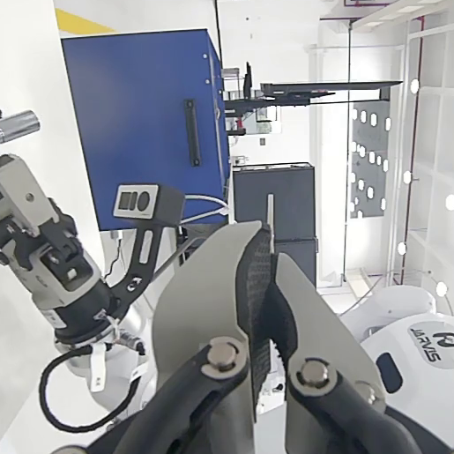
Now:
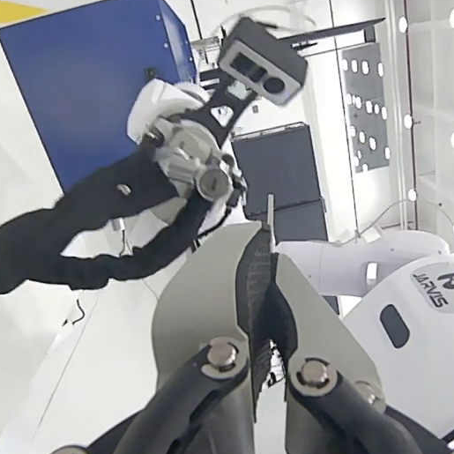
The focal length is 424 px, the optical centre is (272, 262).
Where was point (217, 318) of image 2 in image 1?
moved
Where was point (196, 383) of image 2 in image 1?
on the gripper
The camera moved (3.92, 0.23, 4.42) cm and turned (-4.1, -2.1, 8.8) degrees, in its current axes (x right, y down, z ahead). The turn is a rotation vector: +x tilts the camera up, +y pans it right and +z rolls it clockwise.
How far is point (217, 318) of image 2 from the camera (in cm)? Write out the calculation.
In image 1: it moved, so can't triangulate
Estimated depth ≈ 10.7 cm
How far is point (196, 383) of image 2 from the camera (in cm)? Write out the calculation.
In image 1: it moves with the camera, so can't triangulate
Estimated depth ≈ 8.6 cm
